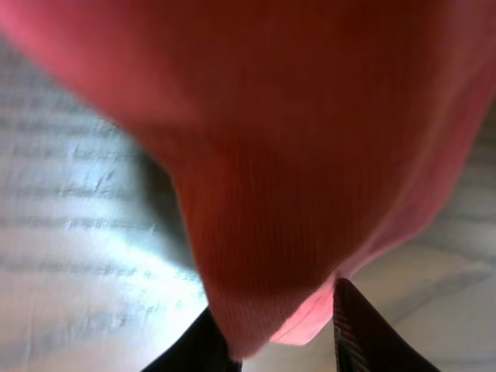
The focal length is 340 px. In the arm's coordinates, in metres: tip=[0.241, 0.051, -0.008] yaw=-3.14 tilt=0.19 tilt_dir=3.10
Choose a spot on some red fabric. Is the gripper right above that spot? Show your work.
Red fabric: at (304, 104)
Going straight down, the gripper lands at: (281, 289)
Offset right in the image ≈ 0.004 m
Offset up in the image ≈ 0.056 m
Image right, in the arm's axes = (cos(yaw), sin(yaw)) = (cos(-3.14), sin(-3.14)) = (-1.000, -0.002)
Image up, in the arm's axes = (-sin(yaw), cos(yaw)) = (0.002, -1.000)
Move = offset right × image right + offset up × image up = 0.004 × (-1.000, -0.002) + 0.056 × (0.002, -1.000) = (-0.004, -0.056) m
Goal = tip + move = (0.241, 0.051) + (-0.004, -0.056) = (0.237, -0.005) m
Distance to move = √((-0.004)² + (-0.056)²) = 0.056 m
Lined up (within 0.02 m)? 0.056 ≥ 0.02, so no
